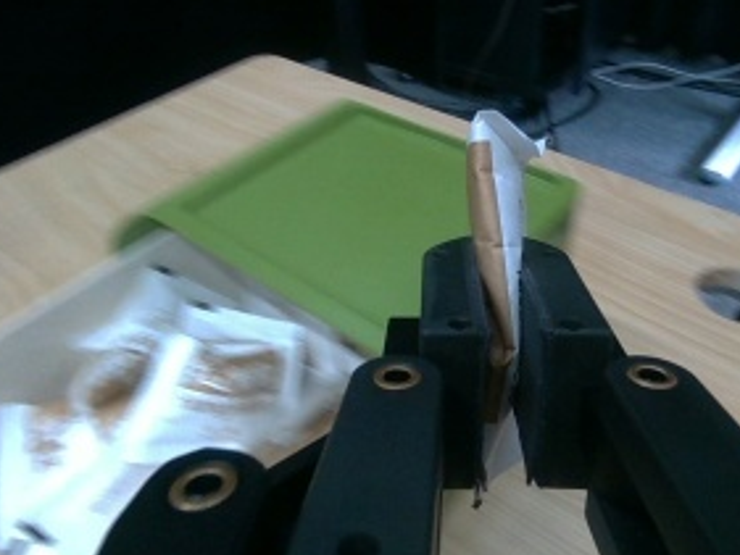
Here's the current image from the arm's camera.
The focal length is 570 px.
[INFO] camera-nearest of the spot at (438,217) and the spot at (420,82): the spot at (438,217)
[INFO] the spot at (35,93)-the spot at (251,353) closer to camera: the spot at (251,353)
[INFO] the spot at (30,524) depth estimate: 21 cm
